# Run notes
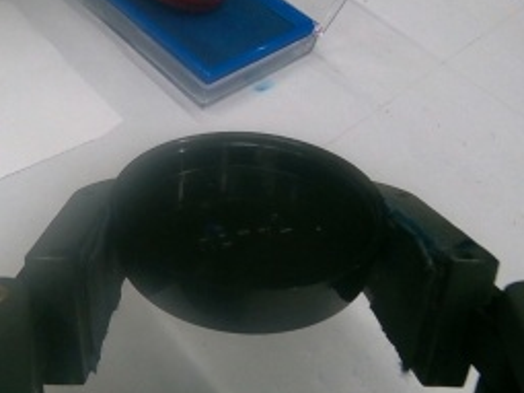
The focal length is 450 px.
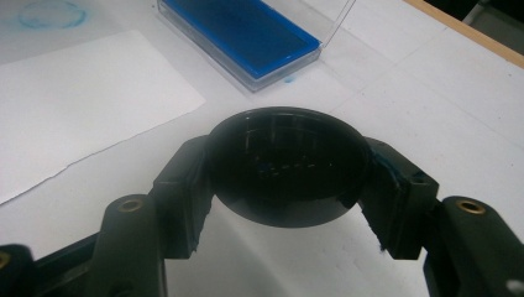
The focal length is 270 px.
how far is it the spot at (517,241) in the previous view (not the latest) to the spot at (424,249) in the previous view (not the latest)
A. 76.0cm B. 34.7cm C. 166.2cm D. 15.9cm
D
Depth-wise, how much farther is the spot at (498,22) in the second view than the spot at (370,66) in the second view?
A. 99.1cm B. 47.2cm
A
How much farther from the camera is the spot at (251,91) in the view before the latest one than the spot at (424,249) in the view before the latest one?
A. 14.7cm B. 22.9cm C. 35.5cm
A
